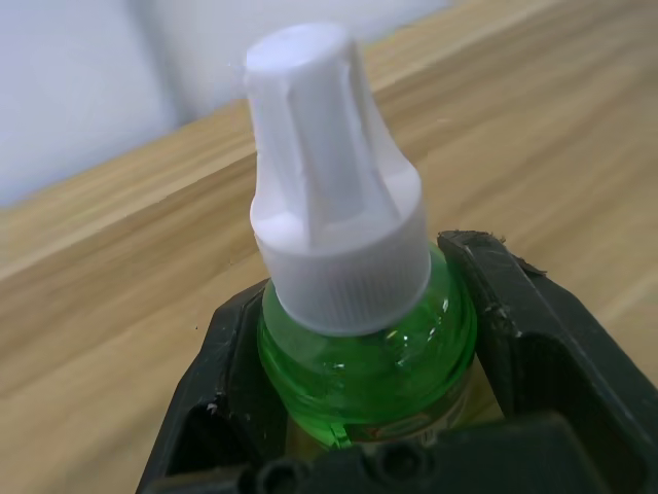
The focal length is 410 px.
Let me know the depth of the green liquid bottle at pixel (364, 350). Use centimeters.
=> About 6.8 cm.
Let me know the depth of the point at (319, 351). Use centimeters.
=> About 6.9 cm.
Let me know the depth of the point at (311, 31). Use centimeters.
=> About 6.2 cm.
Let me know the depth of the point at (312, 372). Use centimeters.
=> About 6.9 cm.
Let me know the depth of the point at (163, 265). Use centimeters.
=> About 15.0 cm.
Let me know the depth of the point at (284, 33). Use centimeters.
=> About 6.4 cm.
